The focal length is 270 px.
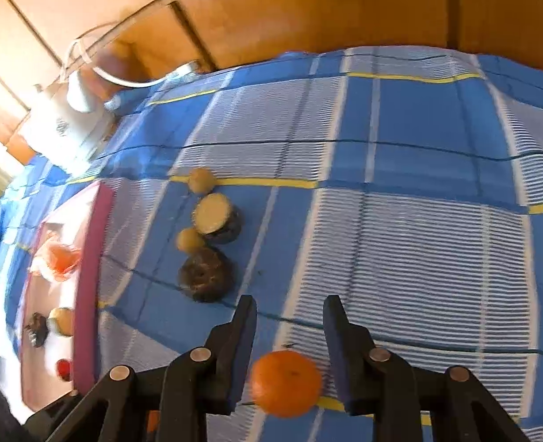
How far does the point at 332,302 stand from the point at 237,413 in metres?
0.116

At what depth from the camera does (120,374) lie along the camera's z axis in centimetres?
6.3

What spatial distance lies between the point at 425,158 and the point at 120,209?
0.325m

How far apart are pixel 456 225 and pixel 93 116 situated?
0.533 m

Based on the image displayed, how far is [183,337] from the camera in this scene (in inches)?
7.59

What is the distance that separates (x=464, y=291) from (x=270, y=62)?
36.1cm

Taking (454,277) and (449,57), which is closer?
(454,277)

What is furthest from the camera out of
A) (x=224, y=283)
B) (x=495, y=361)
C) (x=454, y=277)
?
(x=224, y=283)

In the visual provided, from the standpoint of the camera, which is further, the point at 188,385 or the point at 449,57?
the point at 449,57

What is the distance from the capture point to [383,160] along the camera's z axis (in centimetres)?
20.5

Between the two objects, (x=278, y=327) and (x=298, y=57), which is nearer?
(x=278, y=327)

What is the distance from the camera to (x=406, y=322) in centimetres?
14.4

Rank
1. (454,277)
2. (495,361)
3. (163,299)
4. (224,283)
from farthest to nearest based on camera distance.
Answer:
(163,299), (224,283), (454,277), (495,361)

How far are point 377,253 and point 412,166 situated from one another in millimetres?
79

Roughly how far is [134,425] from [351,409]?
61 millimetres

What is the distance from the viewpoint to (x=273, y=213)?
0.219m

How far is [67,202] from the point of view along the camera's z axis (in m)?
0.318

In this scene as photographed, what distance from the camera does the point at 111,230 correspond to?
27.9 centimetres

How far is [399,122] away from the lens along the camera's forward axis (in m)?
0.216

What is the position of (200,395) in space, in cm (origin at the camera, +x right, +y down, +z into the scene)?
(-2.1, 4.8, 6.2)

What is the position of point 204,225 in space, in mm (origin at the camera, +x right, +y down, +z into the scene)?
(-52, 3, 208)

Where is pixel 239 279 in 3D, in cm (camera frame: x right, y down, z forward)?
(-2.5, 4.4, 20.2)

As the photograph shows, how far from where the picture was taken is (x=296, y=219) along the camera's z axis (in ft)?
0.684
